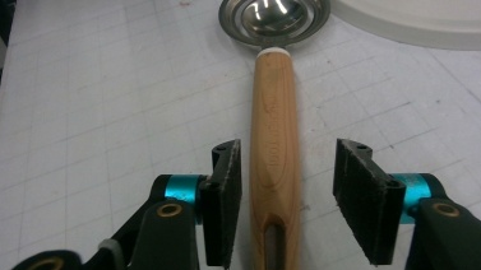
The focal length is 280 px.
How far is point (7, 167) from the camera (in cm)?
16.2
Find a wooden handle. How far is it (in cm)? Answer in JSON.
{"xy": [274, 181], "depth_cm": 11.8}
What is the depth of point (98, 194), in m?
0.145
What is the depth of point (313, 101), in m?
0.158
